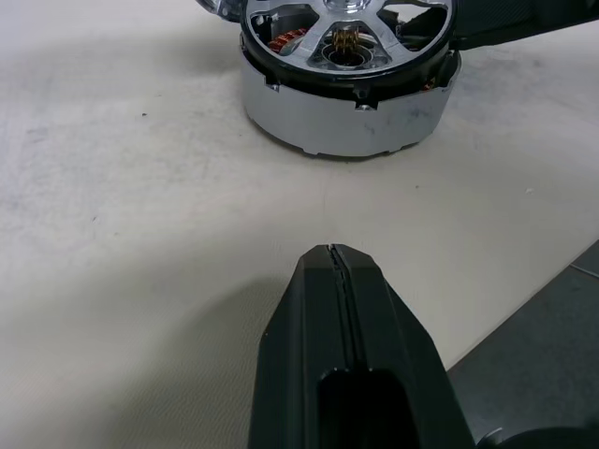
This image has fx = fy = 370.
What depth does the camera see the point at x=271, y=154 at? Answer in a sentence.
It's roughly 15.0 centimeters from the lens.
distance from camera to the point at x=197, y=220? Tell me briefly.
12.9 centimeters, roughly.
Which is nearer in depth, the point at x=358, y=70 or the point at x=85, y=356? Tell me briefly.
Closer: the point at x=85, y=356
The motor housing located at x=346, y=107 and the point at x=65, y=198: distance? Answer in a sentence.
They're about 10.7 centimeters apart.
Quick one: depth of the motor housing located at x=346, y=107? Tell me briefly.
Close to 13.2 centimeters.
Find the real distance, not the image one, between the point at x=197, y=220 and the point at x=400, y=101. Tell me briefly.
Roughly 8.4 centimeters.
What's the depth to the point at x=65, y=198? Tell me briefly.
Roughly 13.3 centimeters from the viewpoint.
